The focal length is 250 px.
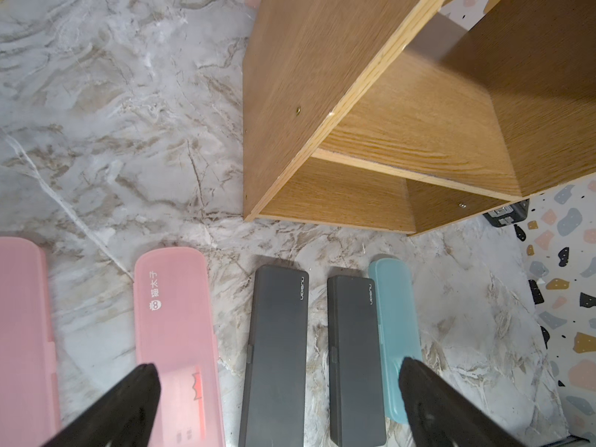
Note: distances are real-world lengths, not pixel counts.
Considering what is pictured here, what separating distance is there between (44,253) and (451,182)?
41.8cm

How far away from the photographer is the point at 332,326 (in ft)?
1.108

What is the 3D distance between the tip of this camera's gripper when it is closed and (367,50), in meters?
0.156

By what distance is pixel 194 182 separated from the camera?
31.9cm

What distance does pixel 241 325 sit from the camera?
11.69 inches

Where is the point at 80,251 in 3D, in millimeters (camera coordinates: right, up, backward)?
(-227, -27, -243)

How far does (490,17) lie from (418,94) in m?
0.219

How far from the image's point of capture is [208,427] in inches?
9.34

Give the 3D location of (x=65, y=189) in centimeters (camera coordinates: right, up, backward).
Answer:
(-25.0, 3.4, -25.1)

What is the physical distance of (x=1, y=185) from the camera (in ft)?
0.748

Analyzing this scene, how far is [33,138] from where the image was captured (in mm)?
251

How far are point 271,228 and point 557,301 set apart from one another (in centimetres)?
71.9

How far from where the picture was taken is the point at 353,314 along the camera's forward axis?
1.131ft

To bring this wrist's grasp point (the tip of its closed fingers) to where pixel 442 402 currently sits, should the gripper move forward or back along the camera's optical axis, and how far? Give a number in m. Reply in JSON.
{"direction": "back", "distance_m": 0.021}

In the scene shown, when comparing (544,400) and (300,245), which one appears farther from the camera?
(544,400)

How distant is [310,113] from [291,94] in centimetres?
4.6

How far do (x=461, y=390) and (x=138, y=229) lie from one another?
0.545 metres

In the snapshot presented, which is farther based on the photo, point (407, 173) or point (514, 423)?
point (514, 423)

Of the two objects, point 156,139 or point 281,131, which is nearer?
point 281,131

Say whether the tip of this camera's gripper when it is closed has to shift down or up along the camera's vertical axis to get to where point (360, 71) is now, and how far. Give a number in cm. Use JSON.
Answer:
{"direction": "up", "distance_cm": 13.2}

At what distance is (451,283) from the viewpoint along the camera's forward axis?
0.495 meters

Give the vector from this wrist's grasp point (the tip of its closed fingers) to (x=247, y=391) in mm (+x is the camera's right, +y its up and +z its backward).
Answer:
(-48, -117, -169)

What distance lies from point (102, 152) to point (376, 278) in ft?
1.309

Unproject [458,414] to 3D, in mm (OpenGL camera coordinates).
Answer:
(42, -47, -68)

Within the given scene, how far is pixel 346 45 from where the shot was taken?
159 mm

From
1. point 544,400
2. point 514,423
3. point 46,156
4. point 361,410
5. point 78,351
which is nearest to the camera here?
point 78,351

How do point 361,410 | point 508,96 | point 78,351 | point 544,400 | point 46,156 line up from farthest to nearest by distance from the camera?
point 544,400 > point 508,96 > point 361,410 > point 46,156 > point 78,351
